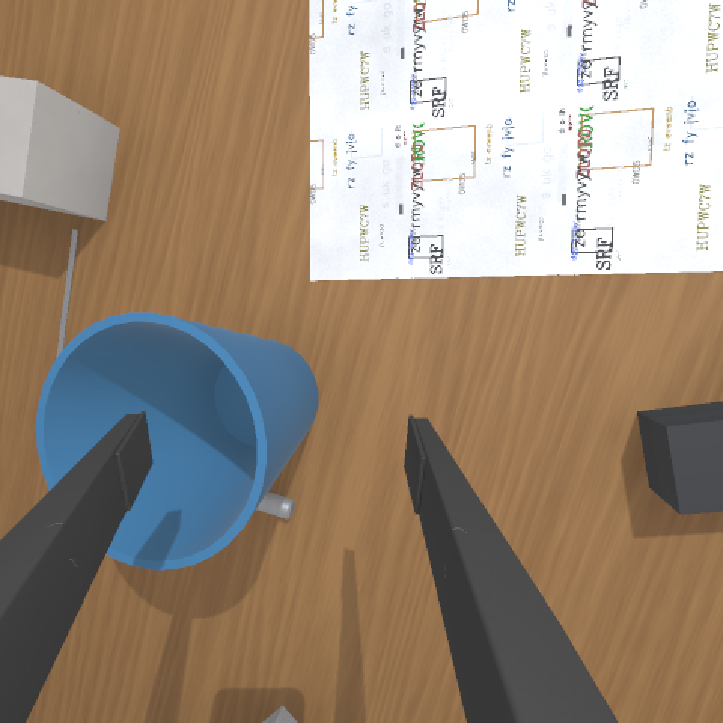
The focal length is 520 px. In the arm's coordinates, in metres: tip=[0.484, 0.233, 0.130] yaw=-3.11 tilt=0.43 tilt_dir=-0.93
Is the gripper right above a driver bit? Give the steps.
Driver bit: pixel (67, 291)
Where the gripper would land: (368, 379)
Error right in the image ≈ -0.172 m
Error up in the image ≈ 0.043 m
Image right, in the arm's axes = (cos(yaw), sin(yaw)) = (cos(-3.11), sin(-3.11)) = (-1.000, -0.032)
Image up, in the arm's axes = (-sin(yaw), cos(yaw)) = (0.032, -1.000)
Move = error right × image right + error up × image up = -0.172 × (-1.000, -0.032) + 0.043 × (0.032, -1.000) = (0.173, -0.037) m
Target = tip + move = (0.484, 0.233) + (0.173, -0.037) = (0.657, 0.196) m
Length of the move = √(0.173² + (-0.037)²) = 0.177 m
Lined up (within 0.02 m)? 0.177 ≥ 0.02, so no
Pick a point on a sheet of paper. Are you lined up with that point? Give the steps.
Sheet of paper: pixel (553, 137)
Where the gripper would land: (368, 379)
Error right in the image ≈ 0.079 m
Error up in the image ≈ 0.110 m
Image right, in the arm's axes = (cos(yaw), sin(yaw)) = (cos(-3.11), sin(-3.11)) = (-1.000, -0.032)
Image up, in the arm's axes = (-sin(yaw), cos(yaw)) = (0.032, -1.000)
Move = error right × image right + error up × image up = 0.079 × (-1.000, -0.032) + 0.110 × (0.032, -1.000) = (-0.075, -0.113) m
Target = tip + move = (0.484, 0.233) + (-0.075, -0.113) = (0.409, 0.120) m
Length of the move = √((-0.075)² + (-0.113)²) = 0.136 m
Lined up (within 0.02 m)? 0.136 ≥ 0.02, so no
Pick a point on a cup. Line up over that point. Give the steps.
Cup: pixel (181, 425)
Where the gripper would land: (368, 379)
Error right in the image ≈ -0.083 m
Error up in the image ≈ -0.021 m
Image right, in the arm's axes = (cos(yaw), sin(yaw)) = (cos(-3.11), sin(-3.11)) = (-1.000, -0.032)
Image up, in the arm's axes = (-sin(yaw), cos(yaw)) = (0.032, -1.000)
Move = error right × image right + error up × image up = -0.083 × (-1.000, -0.032) + (-0.021) × (0.032, -1.000) = (0.082, 0.024) m
Target = tip + move = (0.484, 0.233) + (0.082, 0.024) = (0.566, 0.257) m
Length of the move = √(0.082² + 0.024²) = 0.085 m
Already lined up (within 0.02 m)? 0.085 ≥ 0.02, so no
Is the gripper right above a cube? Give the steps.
Cube: pixel (713, 457)
Where the gripper would land: (368, 379)
Error right in the image ≈ 0.132 m
Error up in the image ≈ -0.018 m
Image right, in the arm's axes = (cos(yaw), sin(yaw)) = (cos(-3.11), sin(-3.11)) = (-1.000, -0.032)
Image up, in the arm's axes = (-sin(yaw), cos(yaw)) = (0.032, -1.000)
Move = error right × image right + error up × image up = 0.132 × (-1.000, -0.032) + (-0.018) × (0.032, -1.000) = (-0.133, 0.014) m
Target = tip + move = (0.484, 0.233) + (-0.133, 0.014) = (0.351, 0.247) m
Length of the move = √((-0.133)² + 0.014²) = 0.134 m
Lined up (within 0.02 m)? 0.134 ≥ 0.02, so no
